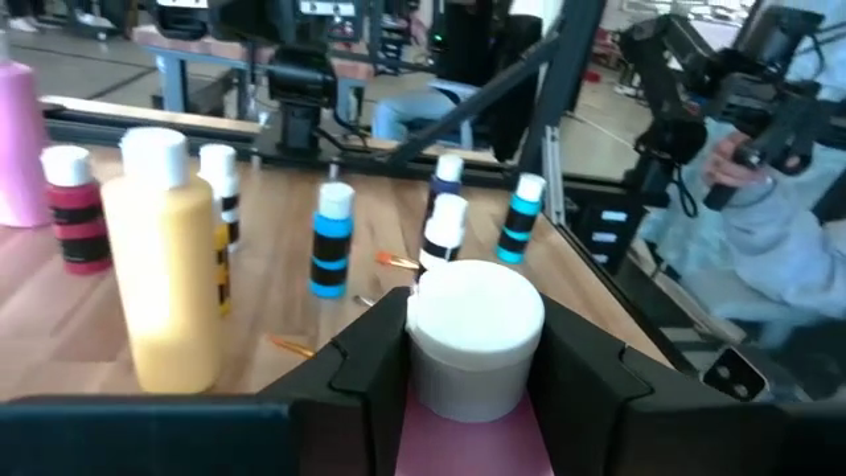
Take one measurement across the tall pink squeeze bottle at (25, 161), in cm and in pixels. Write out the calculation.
True size ≈ 13.9 cm
Edges: (25, 66), (25, 226)
Size in pixels = 226 − 66 = 160 px
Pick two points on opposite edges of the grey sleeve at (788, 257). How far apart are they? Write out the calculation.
True size ≈ 12.9 cm
Edges: (761, 291), (817, 223)
Size in pixels = √((817 − 761)² + (291 − 223)²) = 88 px
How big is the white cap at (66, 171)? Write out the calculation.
True size ≈ 3.1 cm
Edges: (63, 145), (69, 187)
Size in pixels = √((69 − 63)² + (187 − 145)²) = 42 px
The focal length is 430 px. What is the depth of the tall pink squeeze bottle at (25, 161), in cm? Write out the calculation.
Distance from the camera = focal length × true size / size in pixels = 430 × 13.9 / 160 = 37.4 cm
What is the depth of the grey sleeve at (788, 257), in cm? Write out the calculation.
Distance from the camera = focal length × true size / size in pixels = 430 × 12.9 / 88 = 63.0 cm
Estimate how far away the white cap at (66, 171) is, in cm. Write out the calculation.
Distance from the camera = focal length × true size / size in pixels = 430 × 3.1 / 42 = 31.7 cm
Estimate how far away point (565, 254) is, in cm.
54.5
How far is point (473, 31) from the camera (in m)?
1.914
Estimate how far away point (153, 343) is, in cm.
24.6
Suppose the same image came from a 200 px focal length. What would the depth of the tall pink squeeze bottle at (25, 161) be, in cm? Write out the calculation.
Distance from the camera = focal length × true size / size in pixels = 200 × 13.9 / 160 = 17.4 cm
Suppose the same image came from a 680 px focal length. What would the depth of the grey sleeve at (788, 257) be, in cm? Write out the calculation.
Distance from the camera = focal length × true size / size in pixels = 680 × 12.9 / 88 = 99.7 cm
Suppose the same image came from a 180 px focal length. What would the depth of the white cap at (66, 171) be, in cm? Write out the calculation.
Distance from the camera = focal length × true size / size in pixels = 180 × 3.1 / 42 = 13.3 cm
